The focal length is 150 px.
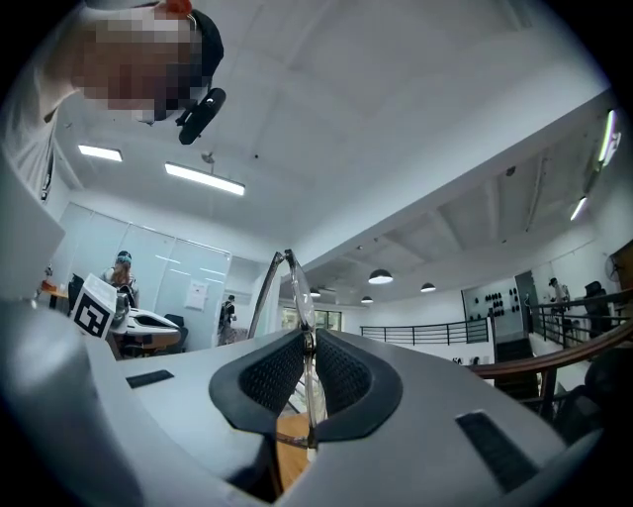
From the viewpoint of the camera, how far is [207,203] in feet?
8.677

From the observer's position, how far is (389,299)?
23.023 ft

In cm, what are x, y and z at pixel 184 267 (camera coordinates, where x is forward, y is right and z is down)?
(213.9, -229.4, 23.7)

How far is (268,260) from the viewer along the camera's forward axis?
10.148 feet

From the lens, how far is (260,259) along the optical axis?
3.009 metres

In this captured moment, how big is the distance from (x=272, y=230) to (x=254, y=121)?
7.207 ft

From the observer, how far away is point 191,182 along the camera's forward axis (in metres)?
2.276

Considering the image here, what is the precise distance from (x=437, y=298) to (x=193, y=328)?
26.288 ft

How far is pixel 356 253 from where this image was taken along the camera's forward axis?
16.926ft

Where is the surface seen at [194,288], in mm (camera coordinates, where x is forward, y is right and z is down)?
(2151, -2087, 594)

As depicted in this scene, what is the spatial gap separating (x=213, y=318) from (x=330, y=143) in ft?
11.581

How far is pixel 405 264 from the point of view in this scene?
567.8 cm

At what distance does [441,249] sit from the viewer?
173.24 inches

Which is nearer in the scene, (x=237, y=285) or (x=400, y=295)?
(x=237, y=285)

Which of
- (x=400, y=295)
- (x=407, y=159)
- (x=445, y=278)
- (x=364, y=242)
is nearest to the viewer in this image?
(x=407, y=159)

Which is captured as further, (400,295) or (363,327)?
(363,327)

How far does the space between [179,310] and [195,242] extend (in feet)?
4.096
